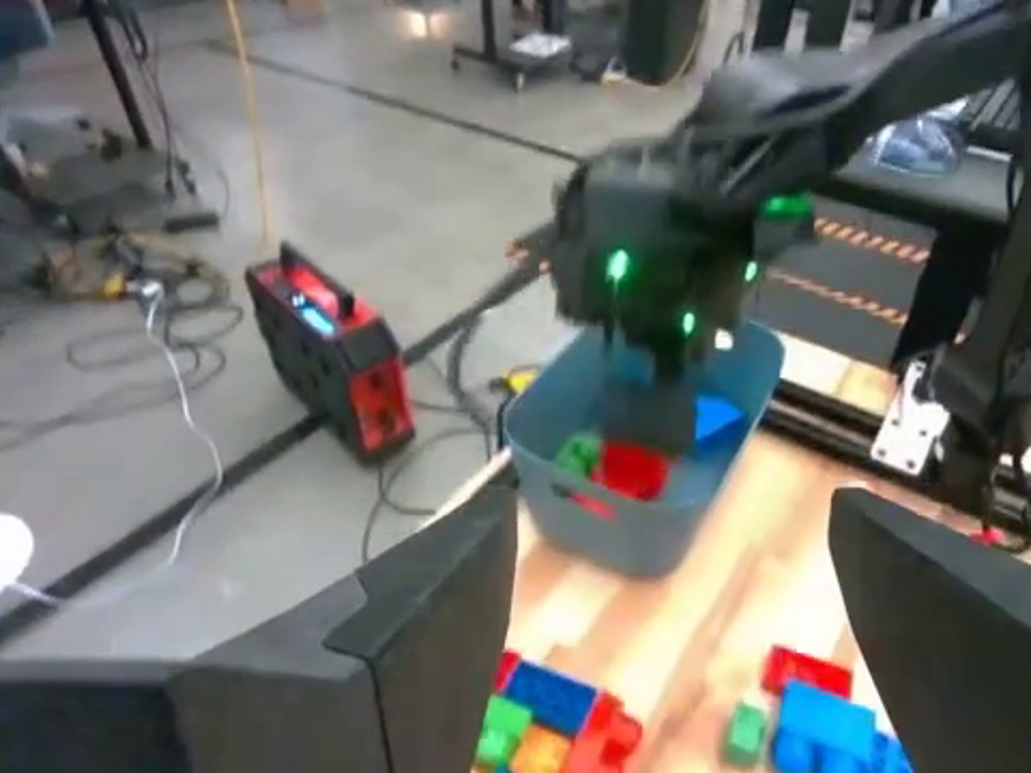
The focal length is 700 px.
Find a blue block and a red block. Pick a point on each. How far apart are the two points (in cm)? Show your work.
Blue block: at (557, 696), depth ≈ 49.7 cm
Red block: at (791, 664), depth ≈ 52.5 cm
Offset across the image ≈ 17.6 cm
Depth offset = 52.5 - 49.7 = 2.8 cm
Total distance = √(offset across the image² + depth offset²) = √(17.6² + 2.8²) = 17.8 cm
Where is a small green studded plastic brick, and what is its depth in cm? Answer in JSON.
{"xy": [748, 739], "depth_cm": 47.4}
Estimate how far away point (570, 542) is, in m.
0.608
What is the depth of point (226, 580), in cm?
153.9
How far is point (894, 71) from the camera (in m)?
0.369
